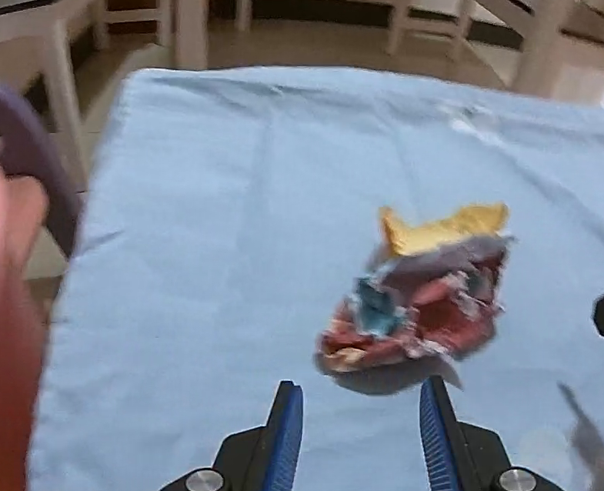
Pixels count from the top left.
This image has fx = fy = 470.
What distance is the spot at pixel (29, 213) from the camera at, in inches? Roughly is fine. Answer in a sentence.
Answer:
In camera coordinates, the spot at pixel (29, 213) has a depth of 23 inches.
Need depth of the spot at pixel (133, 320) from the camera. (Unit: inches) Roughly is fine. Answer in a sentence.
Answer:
Looking through the camera, the spot at pixel (133, 320) is about 7 inches away.
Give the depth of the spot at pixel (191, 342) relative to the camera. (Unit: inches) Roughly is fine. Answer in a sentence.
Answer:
Along the camera's viewing axis, the spot at pixel (191, 342) is 7 inches out.
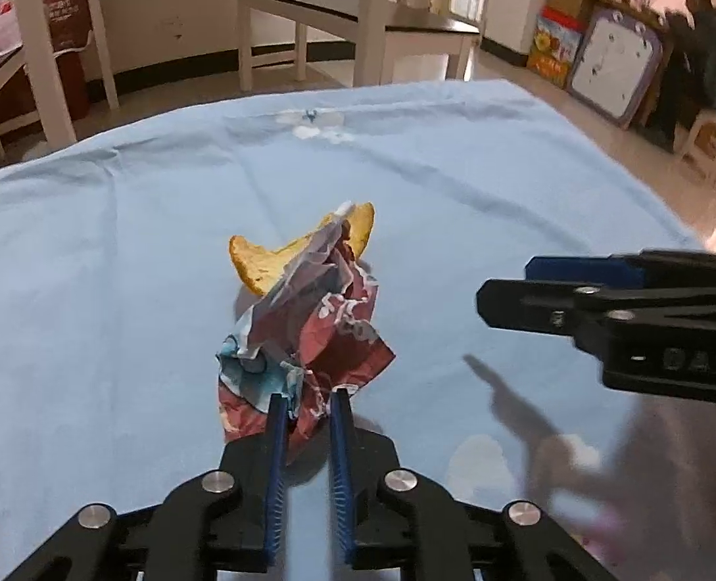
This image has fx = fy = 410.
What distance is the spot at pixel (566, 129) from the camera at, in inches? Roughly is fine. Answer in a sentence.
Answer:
In camera coordinates, the spot at pixel (566, 129) has a depth of 14 inches.
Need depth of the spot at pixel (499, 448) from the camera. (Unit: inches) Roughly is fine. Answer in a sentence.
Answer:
Looking through the camera, the spot at pixel (499, 448) is about 6 inches away.
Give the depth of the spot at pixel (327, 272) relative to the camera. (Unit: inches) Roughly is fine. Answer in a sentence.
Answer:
Along the camera's viewing axis, the spot at pixel (327, 272) is 5 inches out.
